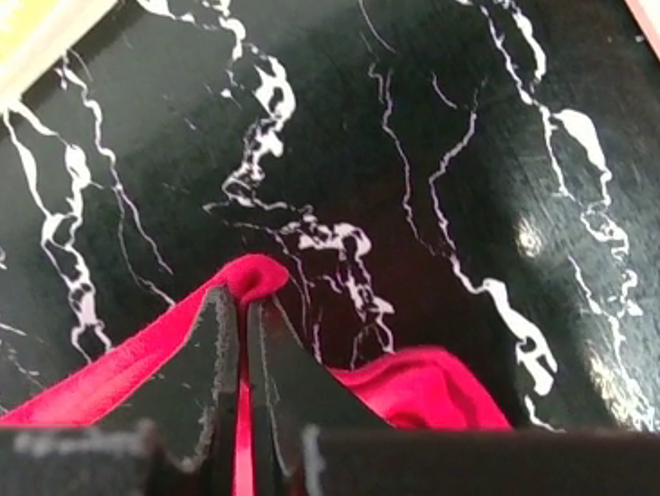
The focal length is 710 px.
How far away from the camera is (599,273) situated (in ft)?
0.953

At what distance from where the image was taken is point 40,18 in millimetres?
290

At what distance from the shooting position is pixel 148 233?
0.330m

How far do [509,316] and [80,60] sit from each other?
0.226 meters

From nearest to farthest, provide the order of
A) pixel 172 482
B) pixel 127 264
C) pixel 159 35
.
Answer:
pixel 172 482 → pixel 159 35 → pixel 127 264

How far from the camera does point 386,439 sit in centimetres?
3.5

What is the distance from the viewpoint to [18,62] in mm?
303

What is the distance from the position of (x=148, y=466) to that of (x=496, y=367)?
0.924 feet

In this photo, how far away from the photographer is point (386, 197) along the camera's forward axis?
0.993 ft

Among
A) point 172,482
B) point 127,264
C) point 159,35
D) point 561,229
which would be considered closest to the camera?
point 172,482

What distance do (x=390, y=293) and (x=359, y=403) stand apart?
224 mm

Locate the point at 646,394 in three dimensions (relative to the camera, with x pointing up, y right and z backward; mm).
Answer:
(-57, 124, -295)

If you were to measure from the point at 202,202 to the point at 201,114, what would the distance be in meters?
0.040

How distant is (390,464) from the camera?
34 mm

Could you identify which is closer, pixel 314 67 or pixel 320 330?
pixel 314 67

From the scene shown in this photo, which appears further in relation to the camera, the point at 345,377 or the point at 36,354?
the point at 36,354

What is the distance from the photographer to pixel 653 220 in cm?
28.3

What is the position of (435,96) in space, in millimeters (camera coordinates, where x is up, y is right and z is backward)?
(62, 42, -291)

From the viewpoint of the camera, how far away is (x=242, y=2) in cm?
30.1

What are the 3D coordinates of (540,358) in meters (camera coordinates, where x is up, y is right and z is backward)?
(-0.045, 0.085, -0.302)

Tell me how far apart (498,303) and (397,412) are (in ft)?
0.203

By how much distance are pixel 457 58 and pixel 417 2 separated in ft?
0.091

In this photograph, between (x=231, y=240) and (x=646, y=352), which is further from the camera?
(x=231, y=240)
